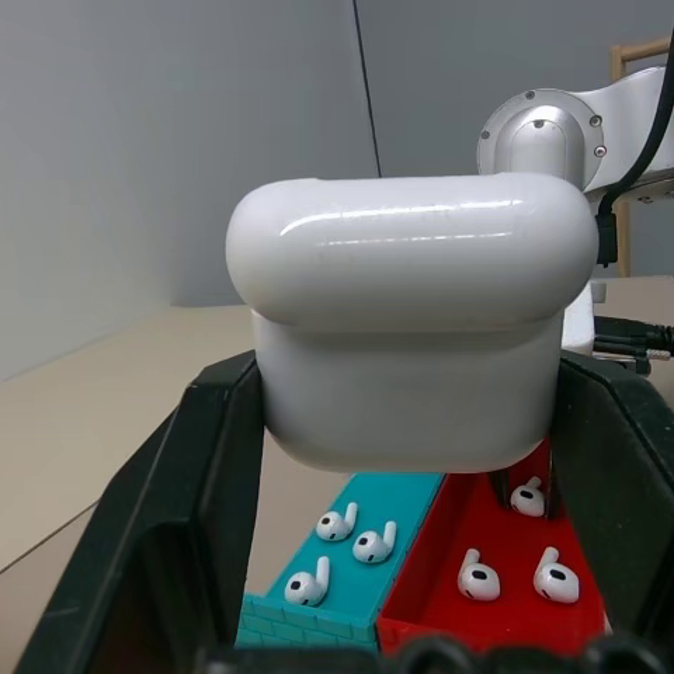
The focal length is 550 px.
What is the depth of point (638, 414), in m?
0.070
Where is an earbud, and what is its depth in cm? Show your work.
Location: (556, 583)
Opposite edges: (538, 567), (579, 587)
Size in pixels = sqrt((579 - 538)^2 + (587 - 567)^2) = 46 px
Physical size ≈ 1.8 cm
Depth = focal length * physical size / size in pixels = 550 * 1.8 / 46 = 21.5 cm
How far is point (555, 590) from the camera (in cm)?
22.7
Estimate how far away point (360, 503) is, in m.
0.318
